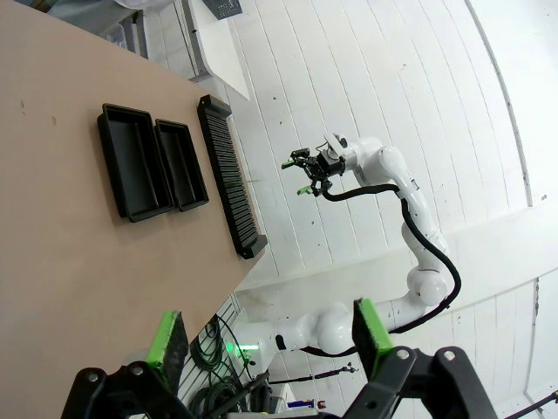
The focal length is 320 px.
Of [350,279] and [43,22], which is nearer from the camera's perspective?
[43,22]

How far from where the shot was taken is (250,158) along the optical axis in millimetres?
2102

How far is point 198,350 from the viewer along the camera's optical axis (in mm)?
771

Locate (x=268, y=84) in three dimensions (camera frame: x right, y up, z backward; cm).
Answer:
(-5.9, 87.5, -201.9)

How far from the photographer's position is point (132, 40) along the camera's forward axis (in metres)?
2.027

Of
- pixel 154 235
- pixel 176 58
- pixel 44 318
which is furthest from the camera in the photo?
pixel 176 58

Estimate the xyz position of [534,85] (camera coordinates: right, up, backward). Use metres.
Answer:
(1.833, 0.910, -1.572)

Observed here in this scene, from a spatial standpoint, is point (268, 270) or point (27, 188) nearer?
point (27, 188)

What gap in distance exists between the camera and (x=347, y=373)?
215.6 cm

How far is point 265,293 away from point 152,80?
1713mm

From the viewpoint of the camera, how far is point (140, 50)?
213.2cm

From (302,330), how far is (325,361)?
4.699 ft

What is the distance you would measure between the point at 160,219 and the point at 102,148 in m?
0.175

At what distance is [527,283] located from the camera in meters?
1.723

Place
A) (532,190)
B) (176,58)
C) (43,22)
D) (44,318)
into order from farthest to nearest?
(176,58) → (532,190) → (43,22) → (44,318)

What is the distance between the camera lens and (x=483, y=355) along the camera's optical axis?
1.868 meters

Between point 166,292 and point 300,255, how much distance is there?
5.335 ft

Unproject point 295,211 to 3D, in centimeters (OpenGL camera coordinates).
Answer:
(11.5, 1.1, -207.3)

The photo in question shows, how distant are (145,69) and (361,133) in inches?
62.27

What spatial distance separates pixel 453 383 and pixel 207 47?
129.4cm

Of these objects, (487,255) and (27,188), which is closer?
(27,188)

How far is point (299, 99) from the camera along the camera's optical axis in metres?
1.989

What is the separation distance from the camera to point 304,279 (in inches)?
79.99
